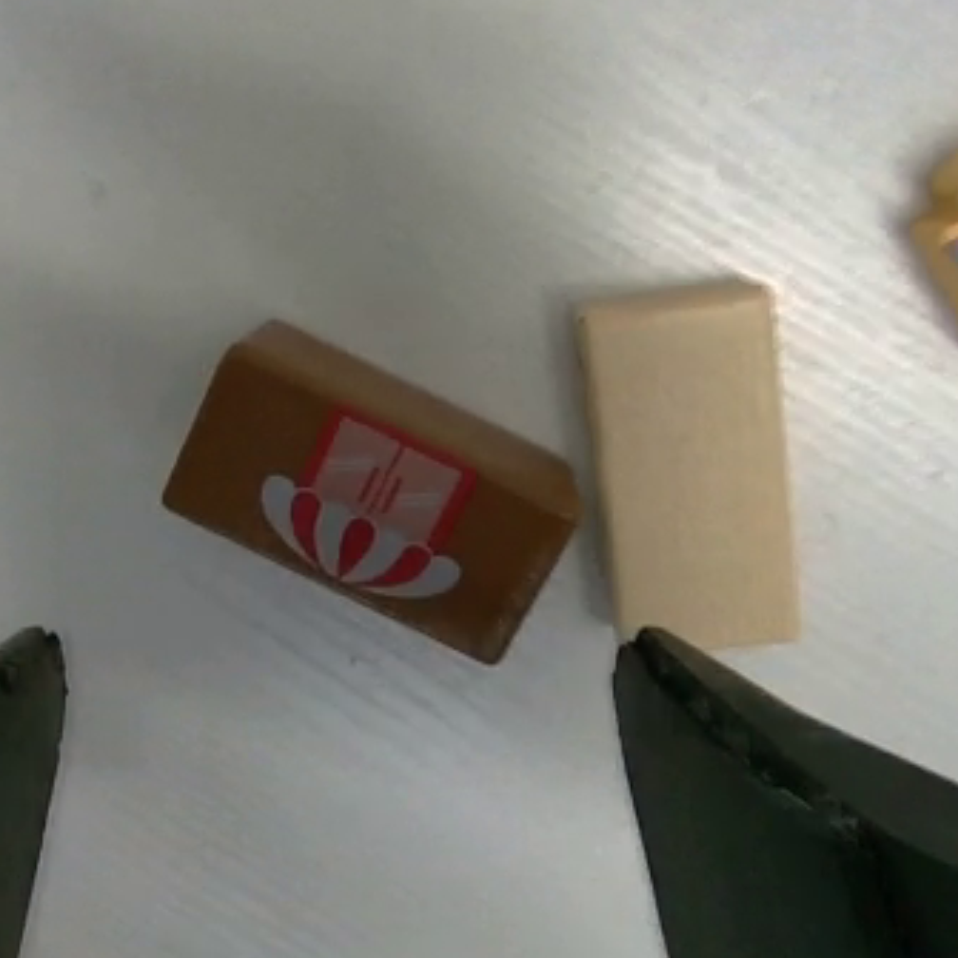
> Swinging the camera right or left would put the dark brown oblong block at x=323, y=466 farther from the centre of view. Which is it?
right
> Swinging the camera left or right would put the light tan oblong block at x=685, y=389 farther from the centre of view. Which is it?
left
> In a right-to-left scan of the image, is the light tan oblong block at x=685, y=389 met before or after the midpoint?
before
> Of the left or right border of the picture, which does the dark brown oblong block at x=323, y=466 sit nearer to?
left
